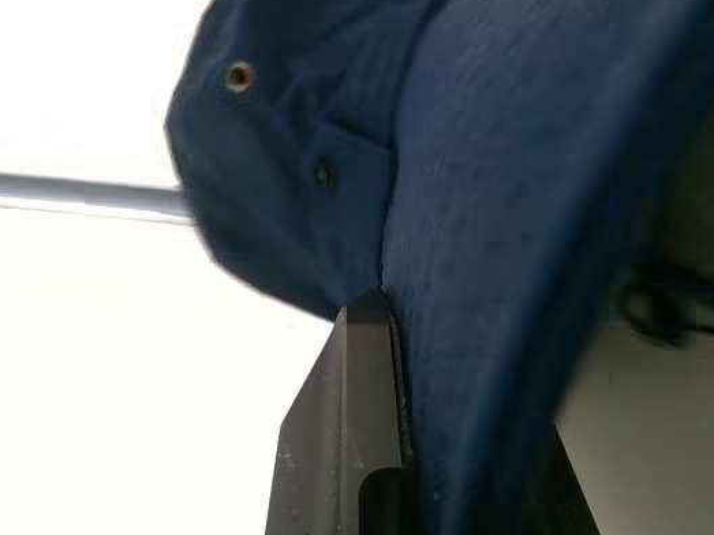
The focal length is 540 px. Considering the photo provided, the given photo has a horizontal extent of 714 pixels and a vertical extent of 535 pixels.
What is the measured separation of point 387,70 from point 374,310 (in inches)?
2.76

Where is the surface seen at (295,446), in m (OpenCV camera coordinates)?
(-0.008, 0.023, 0.069)

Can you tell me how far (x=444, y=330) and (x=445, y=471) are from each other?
0.054ft

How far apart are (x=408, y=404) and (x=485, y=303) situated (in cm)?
1.7

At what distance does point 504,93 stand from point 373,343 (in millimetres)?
38

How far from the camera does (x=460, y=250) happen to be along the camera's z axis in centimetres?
6.9

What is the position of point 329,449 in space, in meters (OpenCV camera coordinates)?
(-0.003, 0.023, 0.066)

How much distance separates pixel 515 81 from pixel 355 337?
0.041 m

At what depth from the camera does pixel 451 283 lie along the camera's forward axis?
0.069m

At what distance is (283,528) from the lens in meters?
0.060

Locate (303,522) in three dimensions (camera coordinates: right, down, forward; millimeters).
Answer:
(-6, 29, 61)

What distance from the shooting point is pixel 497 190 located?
67 mm

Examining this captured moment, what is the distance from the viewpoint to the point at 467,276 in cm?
6.7

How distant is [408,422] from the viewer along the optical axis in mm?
67

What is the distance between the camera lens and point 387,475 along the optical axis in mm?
61

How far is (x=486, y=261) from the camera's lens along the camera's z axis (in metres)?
0.065

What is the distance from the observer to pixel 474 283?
0.065m

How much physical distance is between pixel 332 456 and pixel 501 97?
0.052 meters
